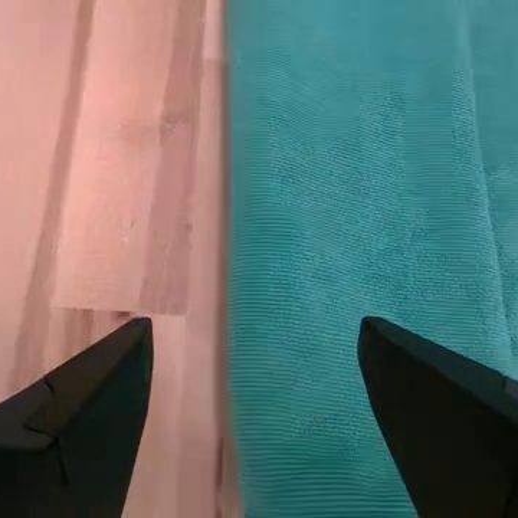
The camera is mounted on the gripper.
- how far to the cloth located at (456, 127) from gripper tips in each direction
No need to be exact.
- Right 9 centimetres / up 4 centimetres / forward 11 centimetres
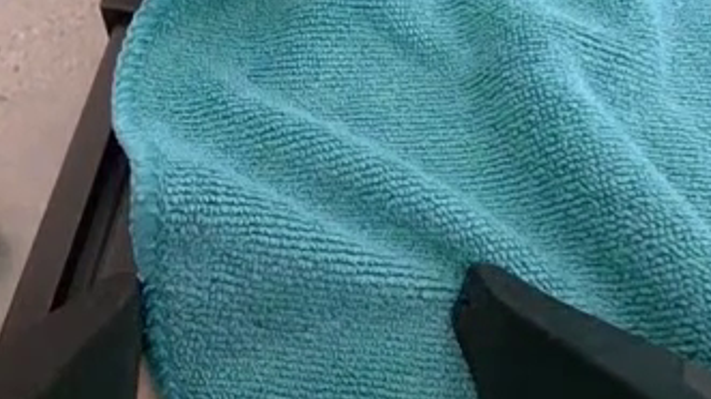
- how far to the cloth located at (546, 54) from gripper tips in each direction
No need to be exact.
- Right 4 centimetres / up 3 centimetres / forward 3 centimetres
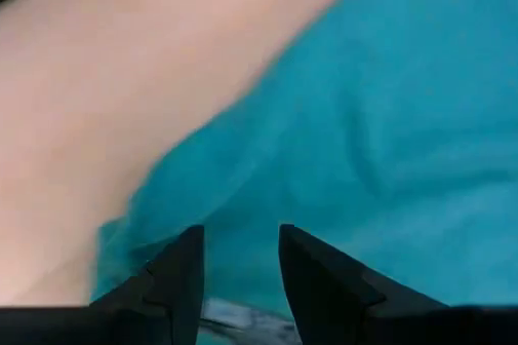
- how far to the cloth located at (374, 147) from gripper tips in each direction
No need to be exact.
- Right 7 centimetres / up 2 centimetres / forward 7 centimetres
